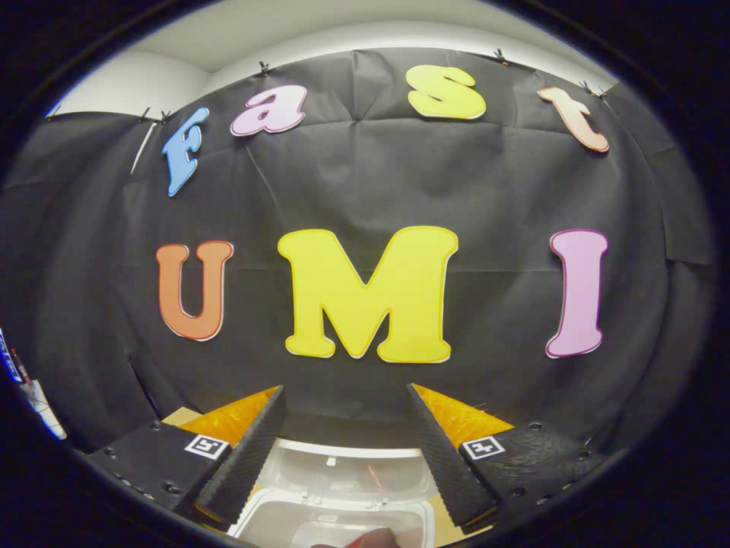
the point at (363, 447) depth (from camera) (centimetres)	49.1
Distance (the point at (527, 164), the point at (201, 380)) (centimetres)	106.1
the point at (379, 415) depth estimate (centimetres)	47.2
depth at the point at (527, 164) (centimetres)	38.6
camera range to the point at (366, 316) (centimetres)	46.6
